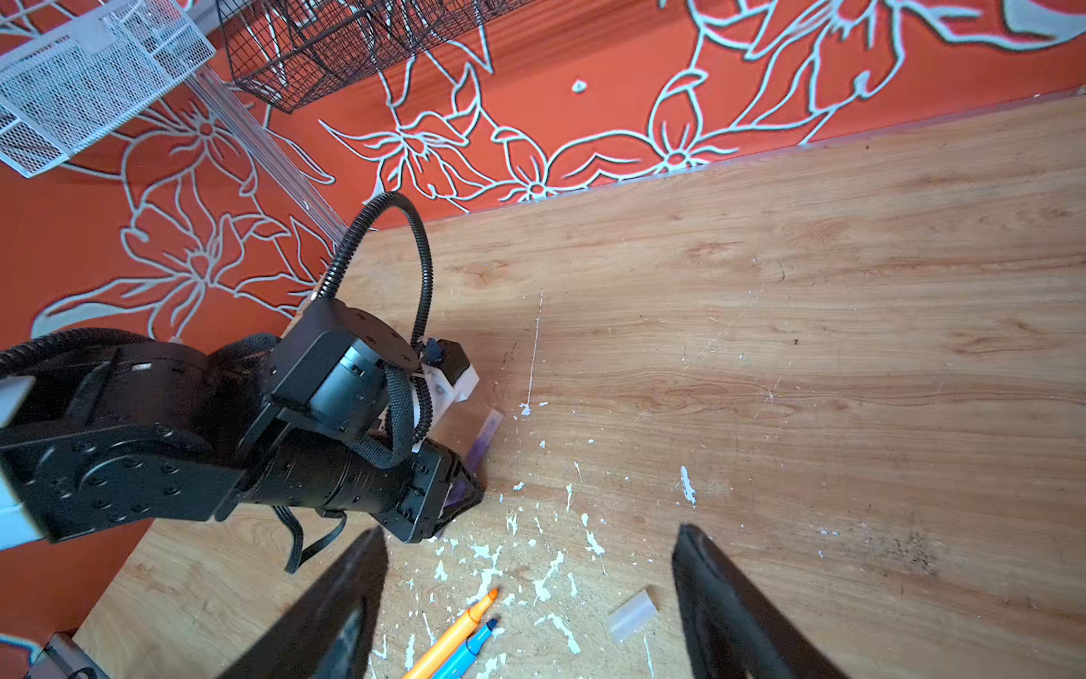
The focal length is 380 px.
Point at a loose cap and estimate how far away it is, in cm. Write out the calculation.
Position in the image: (631, 614)
Edges: (609, 633), (653, 600)
Size in pixels = √((653 - 609)² + (633 - 600)²) = 55 px
Actual size ≈ 3.8 cm
Distance from the camera = focal length × actual size / size in pixels = 380 × 3.8 / 55 = 26.3 cm
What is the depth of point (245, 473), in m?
0.207
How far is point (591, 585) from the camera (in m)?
0.301
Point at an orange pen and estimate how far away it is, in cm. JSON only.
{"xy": [453, 635], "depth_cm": 30.8}
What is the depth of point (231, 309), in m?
0.701
